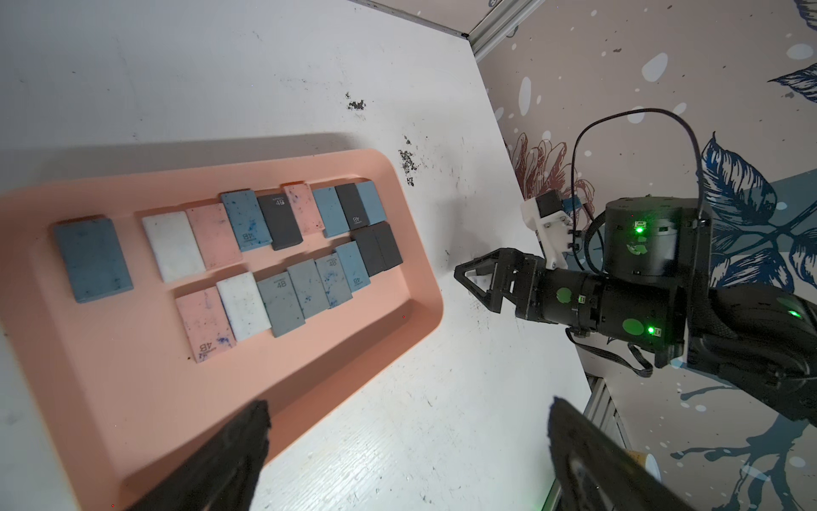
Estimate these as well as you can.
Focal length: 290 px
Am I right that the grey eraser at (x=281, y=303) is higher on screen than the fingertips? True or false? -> True
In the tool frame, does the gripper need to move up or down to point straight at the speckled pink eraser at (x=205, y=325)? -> down
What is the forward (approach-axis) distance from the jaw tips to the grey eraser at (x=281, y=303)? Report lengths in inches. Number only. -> 5.0
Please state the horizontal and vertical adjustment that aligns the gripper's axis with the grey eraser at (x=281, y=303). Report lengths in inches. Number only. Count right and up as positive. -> (-4.0, -2.1)
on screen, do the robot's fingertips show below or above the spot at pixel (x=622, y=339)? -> Below
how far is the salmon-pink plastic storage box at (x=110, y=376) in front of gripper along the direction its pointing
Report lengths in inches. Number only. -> 2.4
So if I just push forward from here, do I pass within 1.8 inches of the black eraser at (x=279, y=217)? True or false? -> False
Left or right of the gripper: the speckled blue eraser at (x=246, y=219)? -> left
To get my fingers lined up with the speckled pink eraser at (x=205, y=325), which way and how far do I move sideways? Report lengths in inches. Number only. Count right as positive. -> -5.6
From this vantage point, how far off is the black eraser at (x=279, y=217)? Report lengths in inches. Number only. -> 9.8
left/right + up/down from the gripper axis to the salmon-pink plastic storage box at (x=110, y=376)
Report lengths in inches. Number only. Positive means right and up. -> (-7.1, -2.2)
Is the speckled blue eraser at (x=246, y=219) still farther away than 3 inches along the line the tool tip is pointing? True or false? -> True
